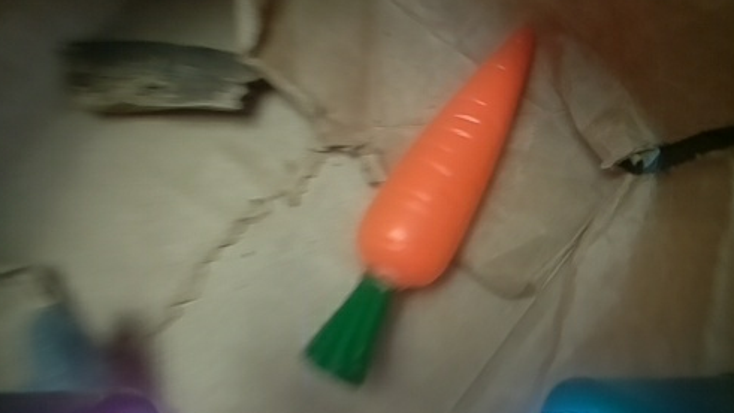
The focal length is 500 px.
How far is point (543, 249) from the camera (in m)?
0.161
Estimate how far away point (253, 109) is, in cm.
16.8
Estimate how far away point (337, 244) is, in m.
0.164
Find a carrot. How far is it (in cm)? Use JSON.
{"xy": [416, 222], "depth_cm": 14.1}
